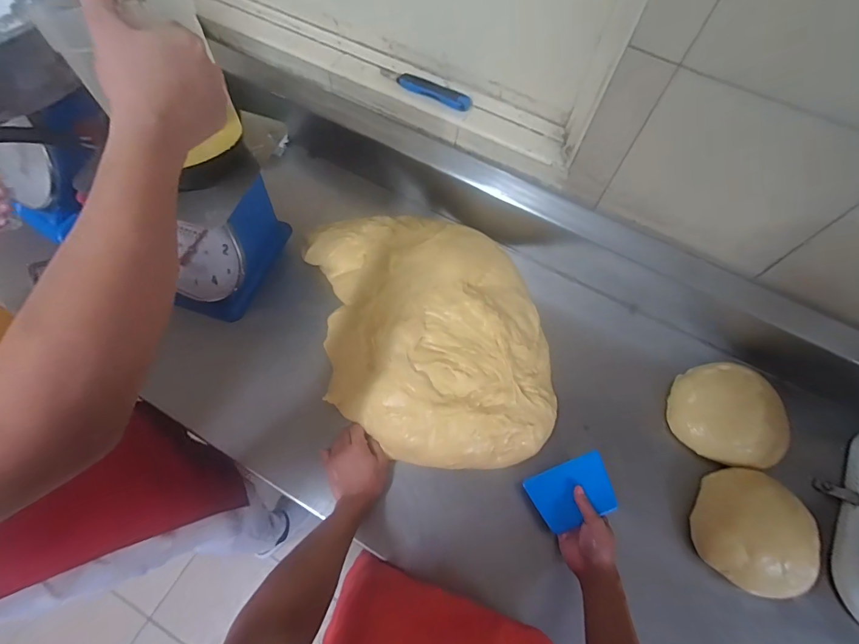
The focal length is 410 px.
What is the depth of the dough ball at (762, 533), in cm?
65.0
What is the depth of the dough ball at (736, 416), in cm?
73.2
